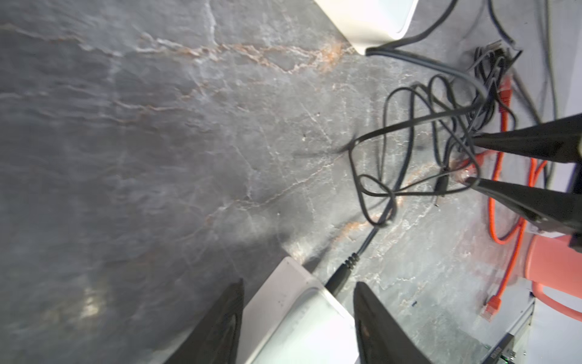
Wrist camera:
The camera is separated from the spot at pixel 187,296 by 0.089 meters.
From where the picture was taken, the spot at pixel 183,265 is about 0.087 meters away.
Of the spot at pixel 418,47 and the spot at pixel 450,137, the more remote from the camera is the spot at pixel 450,137.
The distance from the spot at pixel 183,265 to the spot at pixel 418,47 is 0.199 meters.
In this photo, of the spot at pixel 59,204 and the spot at pixel 342,293, the one closer to the camera is the spot at pixel 59,204.
The estimated distance from the spot at pixel 446,342 to the spot at pixel 59,204 is 0.366 meters.
The spot at pixel 446,342 is at a depth of 0.250 meters.
